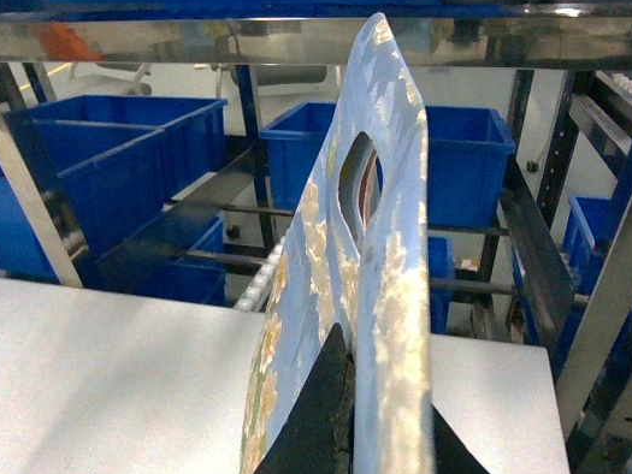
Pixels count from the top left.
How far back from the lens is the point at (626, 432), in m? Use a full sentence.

From the viewpoint of this photo, the point at (626, 432) is 0.637 metres away.

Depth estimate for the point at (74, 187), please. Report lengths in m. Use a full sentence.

The camera sees the point at (74, 187) at a depth of 0.717 metres.

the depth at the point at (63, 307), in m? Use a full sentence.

The z-distance from the camera to the point at (63, 307) is 0.623 metres.

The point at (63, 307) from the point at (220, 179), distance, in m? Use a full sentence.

The point at (63, 307) and the point at (220, 179) sit about 0.492 metres from each other.

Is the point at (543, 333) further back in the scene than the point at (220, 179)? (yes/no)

no

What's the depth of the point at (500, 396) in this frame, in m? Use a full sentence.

The estimated depth of the point at (500, 396) from the camera is 0.491 metres.

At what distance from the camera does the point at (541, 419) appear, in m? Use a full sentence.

The depth at the point at (541, 419) is 0.469 metres.

